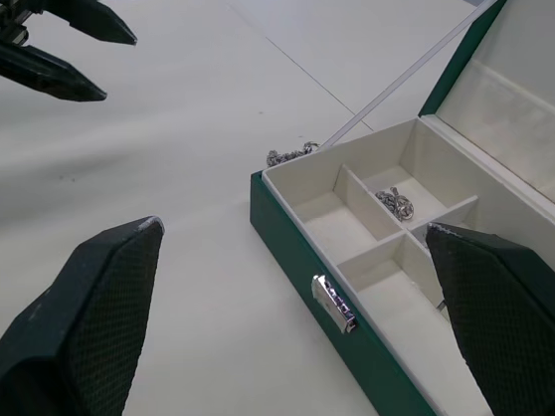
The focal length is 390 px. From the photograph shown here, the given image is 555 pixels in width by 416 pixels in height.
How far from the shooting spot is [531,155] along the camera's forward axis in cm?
29.7

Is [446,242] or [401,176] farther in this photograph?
[401,176]

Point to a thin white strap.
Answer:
(424, 60)

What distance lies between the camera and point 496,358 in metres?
0.076

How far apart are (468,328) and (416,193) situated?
292 mm

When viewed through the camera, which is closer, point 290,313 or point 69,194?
point 290,313

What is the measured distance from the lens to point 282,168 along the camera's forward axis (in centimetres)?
29.4

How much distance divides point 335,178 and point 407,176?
0.081 metres

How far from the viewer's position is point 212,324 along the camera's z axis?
0.877 feet

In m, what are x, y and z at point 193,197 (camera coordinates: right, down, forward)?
(-0.075, -0.009, 0.344)

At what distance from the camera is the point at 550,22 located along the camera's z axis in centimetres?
27.2

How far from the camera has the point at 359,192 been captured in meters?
0.323

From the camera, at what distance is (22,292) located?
0.275 meters

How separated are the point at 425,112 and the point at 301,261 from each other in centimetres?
18.7

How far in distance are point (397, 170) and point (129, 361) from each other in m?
0.341

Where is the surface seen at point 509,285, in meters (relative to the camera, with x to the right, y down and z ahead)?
(0.042, 0.014, 0.072)

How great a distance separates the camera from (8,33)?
0.770 ft

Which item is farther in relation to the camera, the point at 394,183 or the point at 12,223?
the point at 394,183
